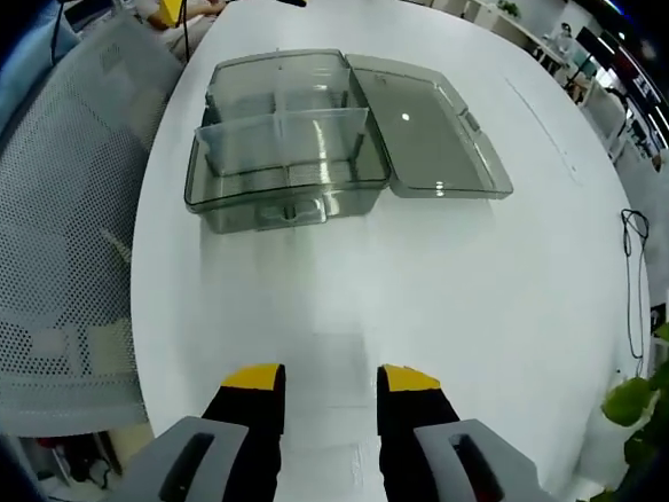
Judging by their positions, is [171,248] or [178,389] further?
[171,248]

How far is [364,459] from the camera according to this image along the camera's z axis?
11.8 cm

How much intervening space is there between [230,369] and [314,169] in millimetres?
154

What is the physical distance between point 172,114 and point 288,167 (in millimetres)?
171

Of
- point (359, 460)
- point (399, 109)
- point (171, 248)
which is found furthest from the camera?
point (399, 109)

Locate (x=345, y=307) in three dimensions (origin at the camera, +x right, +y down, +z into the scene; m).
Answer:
(0.007, 0.036, 0.150)

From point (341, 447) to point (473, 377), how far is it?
107 millimetres

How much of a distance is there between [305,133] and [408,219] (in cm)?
9.6

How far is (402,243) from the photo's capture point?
0.167 meters

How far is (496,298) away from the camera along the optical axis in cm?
16.1

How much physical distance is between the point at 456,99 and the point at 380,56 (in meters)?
0.142

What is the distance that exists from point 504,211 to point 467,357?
139 mm

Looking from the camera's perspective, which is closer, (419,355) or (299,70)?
(419,355)

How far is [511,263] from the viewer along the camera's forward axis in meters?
0.172

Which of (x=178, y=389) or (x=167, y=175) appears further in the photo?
(x=167, y=175)

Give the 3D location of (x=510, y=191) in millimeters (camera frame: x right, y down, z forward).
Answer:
(142, -49, 154)

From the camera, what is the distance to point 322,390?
0.133 m

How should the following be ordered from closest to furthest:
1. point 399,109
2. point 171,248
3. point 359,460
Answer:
point 359,460, point 171,248, point 399,109

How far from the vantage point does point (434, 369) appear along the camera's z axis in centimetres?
14.2

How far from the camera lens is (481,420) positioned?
0.425 feet

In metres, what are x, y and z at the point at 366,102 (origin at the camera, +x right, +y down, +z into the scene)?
(0.023, -0.107, 0.150)

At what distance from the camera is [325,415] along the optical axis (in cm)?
12.7

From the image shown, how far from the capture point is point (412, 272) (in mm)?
161
